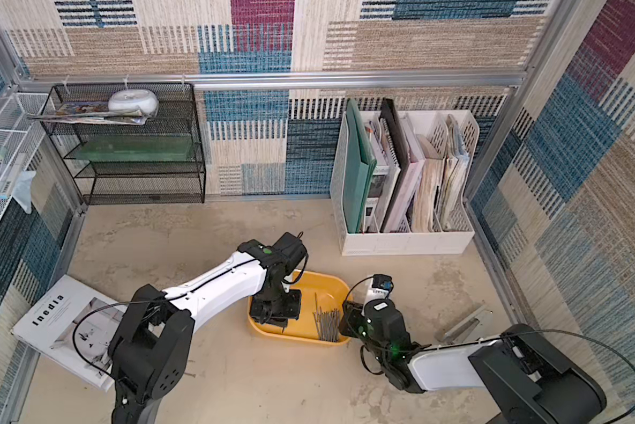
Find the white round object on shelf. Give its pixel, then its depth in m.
(133, 100), 0.910 m
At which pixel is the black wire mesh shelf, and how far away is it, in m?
(125, 143), 1.096 m
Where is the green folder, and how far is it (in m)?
(361, 160), 0.868 m
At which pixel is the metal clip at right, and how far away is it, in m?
(479, 322), 0.941 m
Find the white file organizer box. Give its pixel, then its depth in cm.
(402, 181), 90.2 cm
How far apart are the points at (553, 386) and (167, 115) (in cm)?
94.8
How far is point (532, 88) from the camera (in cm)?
96.7
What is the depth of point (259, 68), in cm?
95.4
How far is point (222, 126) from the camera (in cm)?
107.7
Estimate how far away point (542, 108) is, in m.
0.939
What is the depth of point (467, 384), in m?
0.570
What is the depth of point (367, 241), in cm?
105.1
